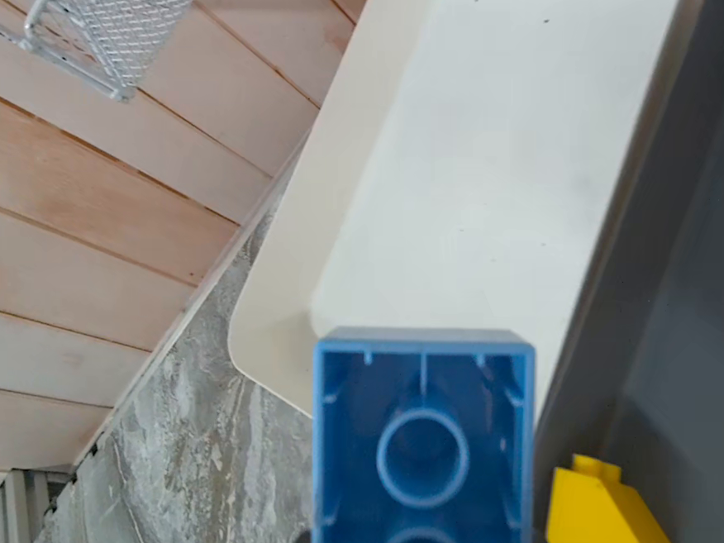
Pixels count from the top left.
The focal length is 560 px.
What's the length of the vector from the surface at <390, 10> to the surface at <366, 179>, in inches? Reply in plain English.

Straight line: 3.9 inches.

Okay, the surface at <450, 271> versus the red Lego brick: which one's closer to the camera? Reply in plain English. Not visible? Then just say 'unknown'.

unknown

How much distance separates the camera from the surface at <25, 400>, in inches? Reply in plain English.

It's about 19.4 inches away.

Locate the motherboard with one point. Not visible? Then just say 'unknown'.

unknown

Locate a long blue brick and estimate the distance from the camera (inches). Not visible? Then just say 'unknown'.

<425, 534>, 3.0 inches

